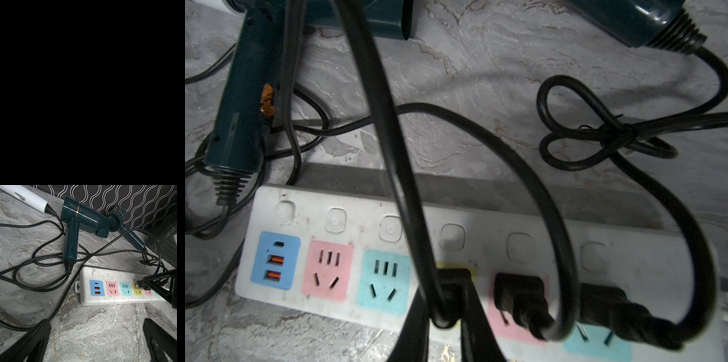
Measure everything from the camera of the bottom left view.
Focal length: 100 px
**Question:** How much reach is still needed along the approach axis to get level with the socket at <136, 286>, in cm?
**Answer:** 16.5 centimeters

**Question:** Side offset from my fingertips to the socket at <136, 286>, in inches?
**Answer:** right by 4.3 inches

